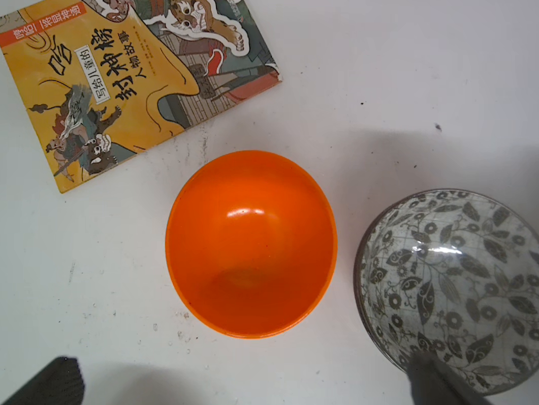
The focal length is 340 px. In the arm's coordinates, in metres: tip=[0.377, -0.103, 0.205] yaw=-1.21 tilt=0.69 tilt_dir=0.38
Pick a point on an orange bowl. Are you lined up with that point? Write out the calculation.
Orange bowl: at (249, 226)
Where the gripper would land if lowered vertically: (248, 304)
Offset right in the image ≈ 0.001 m
Offset up in the image ≈ 0.053 m
Image right, in the arm's axes = (cos(yaw), sin(yaw)) = (cos(-1.21), sin(-1.21)) = (0.353, -0.936)
Image up, in the arm's axes = (-sin(yaw), cos(yaw)) = (0.936, 0.353)
Move = offset right × image right + offset up × image up = 0.001 × (0.353, -0.936) + 0.053 × (0.936, 0.353) = (0.050, 0.018) m
Goal = tip + move = (0.377, -0.103) + (0.050, 0.018) = (0.427, -0.085) m
Distance to move = √(0.050² + 0.018²) = 0.053 m
Lined up (within 0.02 m)? 0.053 ≥ 0.02, so no
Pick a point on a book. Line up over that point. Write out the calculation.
Book: at (141, 52)
Where the gripper would land if lowered vertically: (248, 304)
Offset right in the image ≈ -0.103 m
Offset up in the image ≈ 0.211 m
Image right, in the arm's axes = (cos(yaw), sin(yaw)) = (cos(-1.21), sin(-1.21)) = (0.353, -0.936)
Image up, in the arm's axes = (-sin(yaw), cos(yaw)) = (0.936, 0.353)
Move = offset right × image right + offset up × image up = -0.103 × (0.353, -0.936) + 0.211 × (0.936, 0.353) = (0.161, 0.171) m
Goal = tip + move = (0.377, -0.103) + (0.161, 0.171) = (0.538, 0.068) m
Distance to move = √(0.161² + 0.171²) = 0.235 m
Already lined up (within 0.02 m)? 0.235 ≥ 0.02, so no
